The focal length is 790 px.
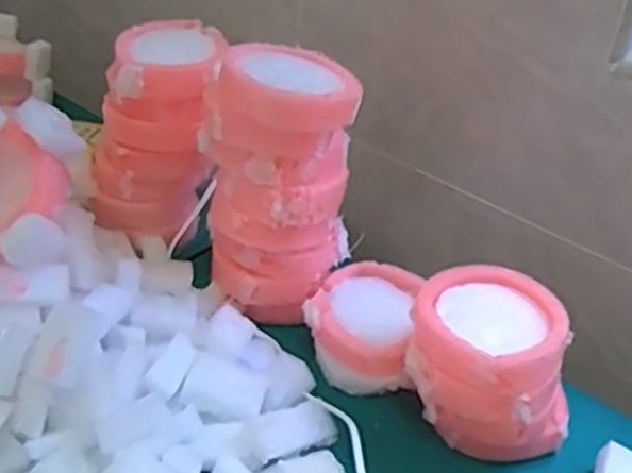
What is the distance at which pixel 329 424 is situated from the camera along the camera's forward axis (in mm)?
567

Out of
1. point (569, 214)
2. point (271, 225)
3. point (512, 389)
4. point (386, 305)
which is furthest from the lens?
point (569, 214)

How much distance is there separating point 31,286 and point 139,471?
0.481 feet

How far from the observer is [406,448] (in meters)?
0.58

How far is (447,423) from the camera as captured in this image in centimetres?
57.6

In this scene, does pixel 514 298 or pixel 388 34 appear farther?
pixel 388 34

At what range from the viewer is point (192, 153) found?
678 millimetres

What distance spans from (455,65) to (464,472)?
40.1 cm

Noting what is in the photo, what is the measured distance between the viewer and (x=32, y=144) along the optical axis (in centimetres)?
53.9

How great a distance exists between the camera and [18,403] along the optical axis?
500 mm

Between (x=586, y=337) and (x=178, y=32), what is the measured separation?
48.9cm

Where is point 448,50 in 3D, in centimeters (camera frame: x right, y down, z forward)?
(13.3, -18.8, 78.2)

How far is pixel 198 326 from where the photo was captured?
1.963 feet

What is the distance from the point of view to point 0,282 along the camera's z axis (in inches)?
20.44

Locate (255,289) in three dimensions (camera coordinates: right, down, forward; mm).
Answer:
(-49, 42, 642)

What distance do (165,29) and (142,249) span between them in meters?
0.19

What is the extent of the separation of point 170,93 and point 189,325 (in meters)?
0.19

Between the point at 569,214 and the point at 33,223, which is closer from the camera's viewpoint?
the point at 33,223

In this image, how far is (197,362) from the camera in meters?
0.55

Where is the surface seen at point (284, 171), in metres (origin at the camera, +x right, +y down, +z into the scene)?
(-0.023, -0.048, 0.570)

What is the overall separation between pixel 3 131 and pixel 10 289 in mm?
110

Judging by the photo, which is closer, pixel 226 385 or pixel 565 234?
pixel 226 385

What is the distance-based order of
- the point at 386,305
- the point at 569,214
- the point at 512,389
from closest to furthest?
the point at 512,389
the point at 386,305
the point at 569,214
